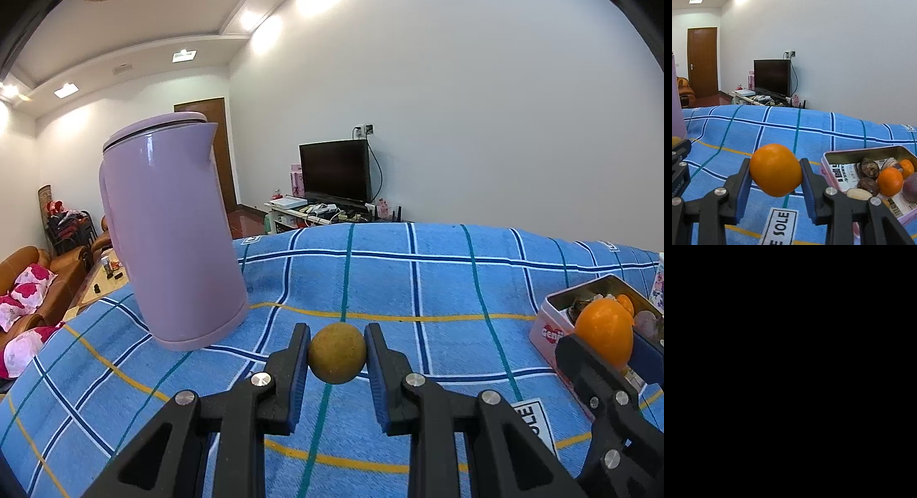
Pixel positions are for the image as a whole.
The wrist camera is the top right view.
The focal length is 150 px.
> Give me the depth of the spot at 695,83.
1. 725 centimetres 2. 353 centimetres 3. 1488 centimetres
2
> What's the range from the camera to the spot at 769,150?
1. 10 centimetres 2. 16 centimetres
1
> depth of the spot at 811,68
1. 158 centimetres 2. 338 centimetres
1
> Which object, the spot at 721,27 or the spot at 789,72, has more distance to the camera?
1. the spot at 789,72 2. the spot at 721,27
2
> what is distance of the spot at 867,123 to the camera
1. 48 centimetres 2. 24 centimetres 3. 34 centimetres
3
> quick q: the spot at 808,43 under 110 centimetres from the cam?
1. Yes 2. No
2
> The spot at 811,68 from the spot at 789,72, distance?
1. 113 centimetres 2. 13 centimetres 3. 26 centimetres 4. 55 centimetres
3
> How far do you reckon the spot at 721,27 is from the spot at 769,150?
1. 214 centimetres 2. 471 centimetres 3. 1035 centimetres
2
